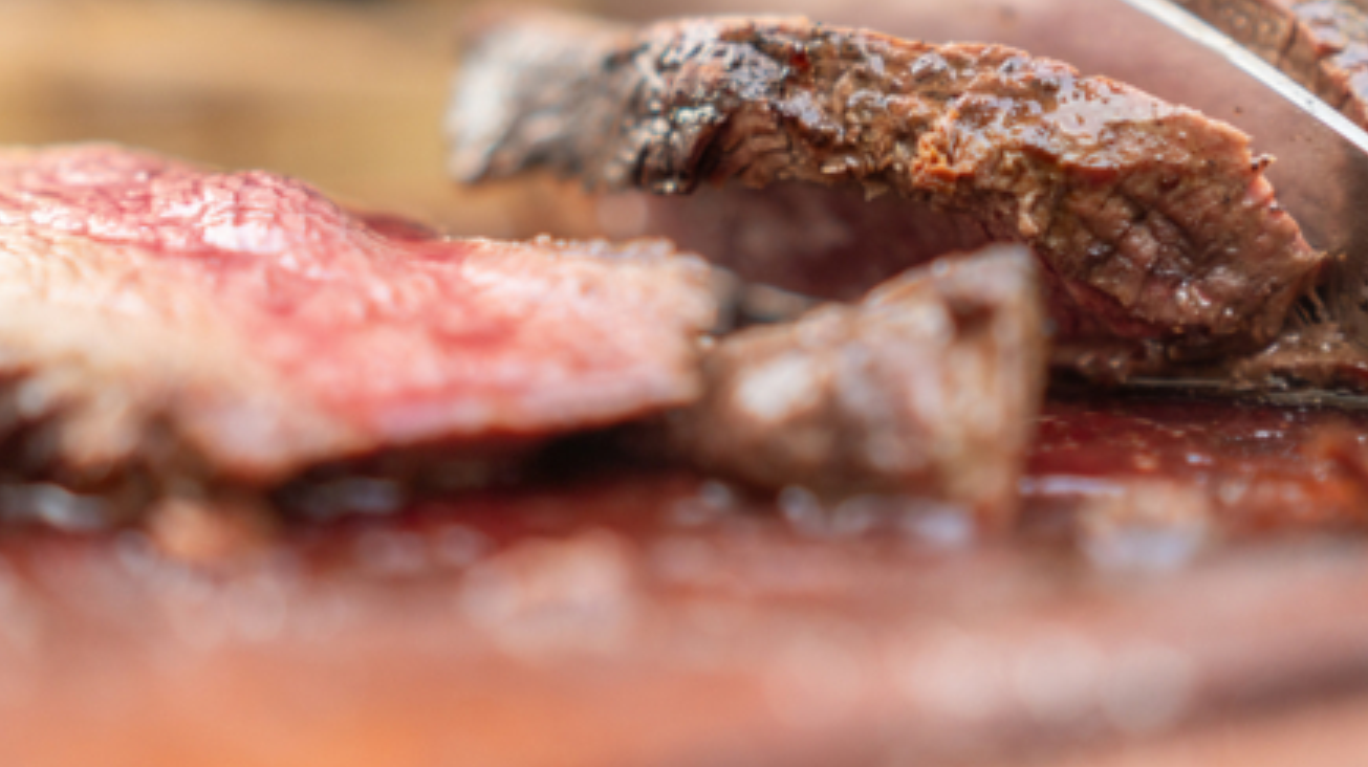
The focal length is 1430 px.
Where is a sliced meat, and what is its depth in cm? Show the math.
Pixel: (907, 143)
Edge pixels: (473, 61), (1316, 256)
Size in pixels = √((1316 - 473)² + (256 - 61)²) = 865 px
Actual size ≈ 9.4 cm
Distance = focal length × actual size / size in pixels = 1430 × 9.4 / 865 = 15.5 cm
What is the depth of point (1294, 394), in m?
0.16
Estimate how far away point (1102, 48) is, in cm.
17.3
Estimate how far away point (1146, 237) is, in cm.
15.3
